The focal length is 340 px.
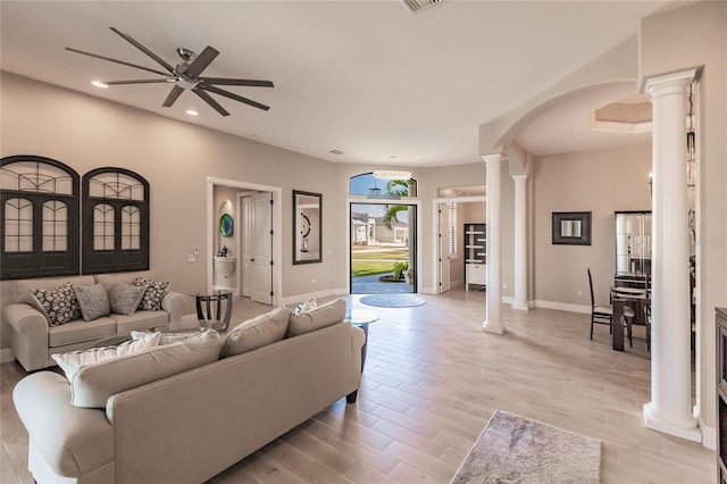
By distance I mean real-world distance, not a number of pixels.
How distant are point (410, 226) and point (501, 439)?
695 centimetres

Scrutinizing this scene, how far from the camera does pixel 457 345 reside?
4.50m

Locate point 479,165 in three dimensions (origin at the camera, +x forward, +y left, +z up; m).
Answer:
(7.96, -2.71, 1.79)

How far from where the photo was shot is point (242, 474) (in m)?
2.08

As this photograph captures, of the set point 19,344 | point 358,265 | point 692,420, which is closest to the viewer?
point 692,420

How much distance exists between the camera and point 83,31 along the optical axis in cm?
292

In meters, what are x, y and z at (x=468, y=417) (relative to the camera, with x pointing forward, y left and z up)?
(2.75, -0.84, -1.41)

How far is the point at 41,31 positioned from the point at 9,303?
2871 mm

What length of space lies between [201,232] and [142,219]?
89 cm

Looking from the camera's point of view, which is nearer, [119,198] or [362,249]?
[119,198]

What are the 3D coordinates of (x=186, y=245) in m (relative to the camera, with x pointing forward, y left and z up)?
(5.38, 2.78, -0.06)

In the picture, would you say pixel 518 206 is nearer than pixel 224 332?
No

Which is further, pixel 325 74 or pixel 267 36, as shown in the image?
pixel 325 74

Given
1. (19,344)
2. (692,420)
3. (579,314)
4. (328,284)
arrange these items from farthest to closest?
(328,284) > (579,314) > (19,344) > (692,420)

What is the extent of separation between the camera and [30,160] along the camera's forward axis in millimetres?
3873

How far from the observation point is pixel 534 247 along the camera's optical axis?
709 centimetres

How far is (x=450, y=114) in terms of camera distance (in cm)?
482

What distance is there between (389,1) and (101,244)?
447 centimetres

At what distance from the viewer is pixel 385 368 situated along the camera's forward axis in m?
3.74

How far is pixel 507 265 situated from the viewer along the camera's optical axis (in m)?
7.45

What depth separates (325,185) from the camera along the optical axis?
7.95m

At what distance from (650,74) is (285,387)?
3485 mm

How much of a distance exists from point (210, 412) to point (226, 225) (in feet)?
22.9
